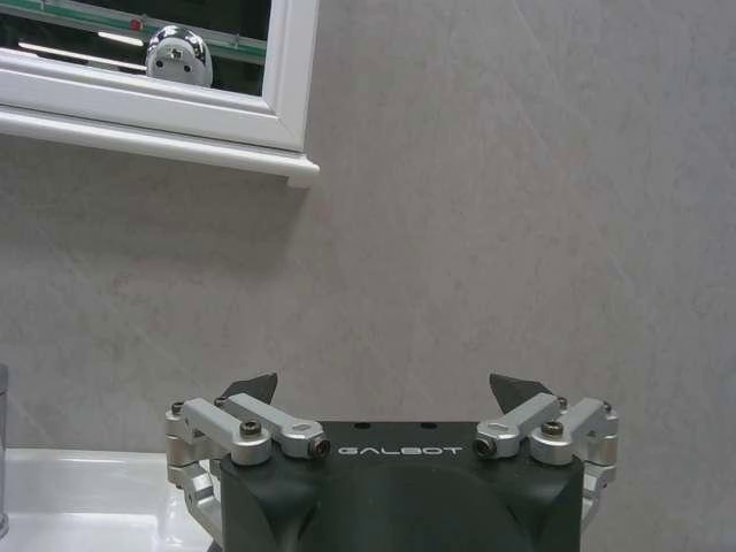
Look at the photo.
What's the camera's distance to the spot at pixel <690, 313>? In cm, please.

67.9 centimeters

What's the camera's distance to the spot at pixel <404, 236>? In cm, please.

59.6 centimeters

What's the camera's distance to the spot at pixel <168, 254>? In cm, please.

54.4 centimeters

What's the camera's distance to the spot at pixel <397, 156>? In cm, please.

58.7 centimeters

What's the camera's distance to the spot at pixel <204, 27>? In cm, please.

46.9 centimeters

